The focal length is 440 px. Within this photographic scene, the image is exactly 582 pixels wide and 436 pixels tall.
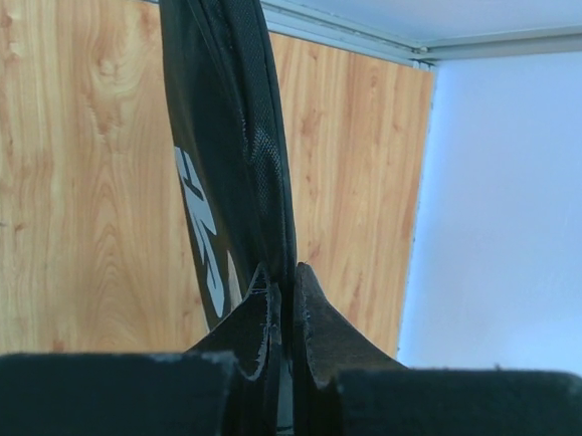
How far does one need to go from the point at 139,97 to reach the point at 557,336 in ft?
2.176

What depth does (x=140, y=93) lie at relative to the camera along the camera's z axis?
17.22 inches

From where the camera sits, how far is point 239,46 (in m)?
0.112

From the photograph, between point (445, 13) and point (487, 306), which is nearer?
point (445, 13)

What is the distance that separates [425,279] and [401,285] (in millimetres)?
48

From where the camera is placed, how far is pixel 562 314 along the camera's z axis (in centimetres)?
64.0

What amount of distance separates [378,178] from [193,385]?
69.0cm

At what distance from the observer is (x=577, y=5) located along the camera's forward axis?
490mm

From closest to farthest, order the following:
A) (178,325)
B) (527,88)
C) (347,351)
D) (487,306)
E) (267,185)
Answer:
(347,351) → (267,185) → (178,325) → (527,88) → (487,306)

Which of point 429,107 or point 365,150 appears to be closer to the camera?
point 365,150

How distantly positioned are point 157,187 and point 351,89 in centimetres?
31.6

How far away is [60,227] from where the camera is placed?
1.362 feet

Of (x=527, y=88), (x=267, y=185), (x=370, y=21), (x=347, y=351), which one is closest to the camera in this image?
(x=347, y=351)

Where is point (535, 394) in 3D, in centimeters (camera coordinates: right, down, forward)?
(1.8, 1.3, 3.2)

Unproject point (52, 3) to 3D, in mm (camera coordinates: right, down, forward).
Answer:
(-206, -186, 374)

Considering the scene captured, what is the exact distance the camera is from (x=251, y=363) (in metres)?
0.071

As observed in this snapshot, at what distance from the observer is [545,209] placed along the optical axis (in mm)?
649

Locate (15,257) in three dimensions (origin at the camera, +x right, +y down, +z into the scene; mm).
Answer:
(-252, 36, 395)

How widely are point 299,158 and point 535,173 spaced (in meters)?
0.368

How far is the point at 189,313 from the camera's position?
0.527 meters

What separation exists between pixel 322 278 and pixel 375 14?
0.382m

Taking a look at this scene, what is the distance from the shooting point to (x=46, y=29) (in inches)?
14.77
